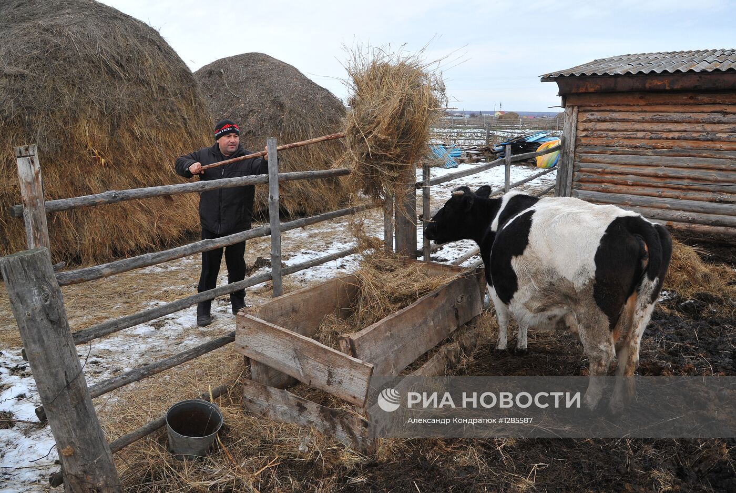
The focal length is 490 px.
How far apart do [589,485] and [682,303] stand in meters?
3.55

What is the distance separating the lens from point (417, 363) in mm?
3586

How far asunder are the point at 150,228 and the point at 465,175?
516 centimetres

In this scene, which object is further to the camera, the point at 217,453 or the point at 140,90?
the point at 140,90

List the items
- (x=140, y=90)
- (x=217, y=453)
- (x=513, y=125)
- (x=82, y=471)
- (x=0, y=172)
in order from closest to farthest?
(x=82, y=471)
(x=217, y=453)
(x=0, y=172)
(x=140, y=90)
(x=513, y=125)

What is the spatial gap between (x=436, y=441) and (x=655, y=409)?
155 centimetres

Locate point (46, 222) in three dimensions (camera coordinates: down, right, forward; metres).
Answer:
(-0.12, -1.65, 2.49)

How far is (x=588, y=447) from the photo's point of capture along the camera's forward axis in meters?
2.94

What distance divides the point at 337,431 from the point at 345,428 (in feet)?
0.26

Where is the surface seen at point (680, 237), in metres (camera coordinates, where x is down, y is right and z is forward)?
(-0.16, 5.16, 8.03)

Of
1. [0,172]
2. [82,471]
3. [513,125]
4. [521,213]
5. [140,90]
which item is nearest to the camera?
[82,471]

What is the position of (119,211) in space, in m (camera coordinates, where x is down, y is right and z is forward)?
(-0.53, -3.81, 7.43)

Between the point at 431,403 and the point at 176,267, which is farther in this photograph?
the point at 176,267

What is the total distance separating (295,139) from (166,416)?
8.39 m

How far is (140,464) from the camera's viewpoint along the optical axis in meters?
2.89

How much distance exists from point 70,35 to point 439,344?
7.48 meters

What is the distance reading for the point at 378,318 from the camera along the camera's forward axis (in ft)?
12.0

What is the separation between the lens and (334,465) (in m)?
2.82

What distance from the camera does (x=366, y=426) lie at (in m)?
2.81

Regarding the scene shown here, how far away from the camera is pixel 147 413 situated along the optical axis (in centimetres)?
343

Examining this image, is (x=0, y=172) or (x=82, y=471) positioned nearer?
(x=82, y=471)

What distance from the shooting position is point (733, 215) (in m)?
7.59

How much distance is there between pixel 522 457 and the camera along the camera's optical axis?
2887 millimetres
